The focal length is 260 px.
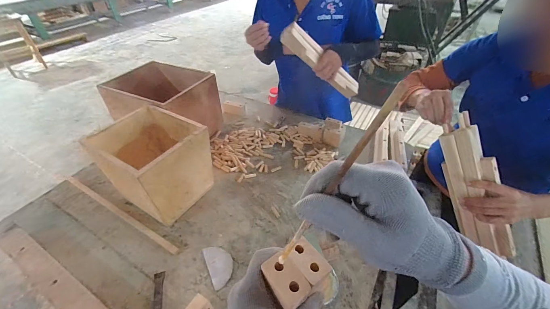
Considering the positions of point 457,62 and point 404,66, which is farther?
point 404,66

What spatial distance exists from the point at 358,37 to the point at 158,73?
31.81 inches

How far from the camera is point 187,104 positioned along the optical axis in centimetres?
90.0

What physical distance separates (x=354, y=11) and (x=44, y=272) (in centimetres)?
118.3

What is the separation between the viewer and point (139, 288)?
61.0 centimetres

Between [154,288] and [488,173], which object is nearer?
[488,173]

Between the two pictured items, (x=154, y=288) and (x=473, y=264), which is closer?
(x=473, y=264)

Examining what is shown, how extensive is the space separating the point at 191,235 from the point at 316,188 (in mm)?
625

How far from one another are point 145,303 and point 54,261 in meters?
0.283

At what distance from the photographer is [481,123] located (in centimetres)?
73.9

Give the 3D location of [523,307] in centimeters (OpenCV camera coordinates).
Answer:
(18.3, 11.3, 18.9)

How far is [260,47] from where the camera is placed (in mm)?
846

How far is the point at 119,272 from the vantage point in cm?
63.2

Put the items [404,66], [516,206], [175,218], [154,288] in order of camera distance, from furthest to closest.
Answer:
[404,66] > [175,218] > [154,288] > [516,206]

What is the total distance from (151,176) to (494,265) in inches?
24.10

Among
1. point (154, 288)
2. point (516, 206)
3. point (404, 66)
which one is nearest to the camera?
point (516, 206)

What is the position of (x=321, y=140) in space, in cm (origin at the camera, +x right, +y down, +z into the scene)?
(18.4, -5.5, 101.4)

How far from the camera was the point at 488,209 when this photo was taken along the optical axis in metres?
0.551

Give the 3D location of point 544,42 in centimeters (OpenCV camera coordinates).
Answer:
(61.5, -25.5, 58.5)

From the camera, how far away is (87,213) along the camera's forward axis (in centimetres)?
79.2

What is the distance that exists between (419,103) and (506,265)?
50.9cm

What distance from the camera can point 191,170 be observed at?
705 mm

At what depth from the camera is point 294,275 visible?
0.255 meters
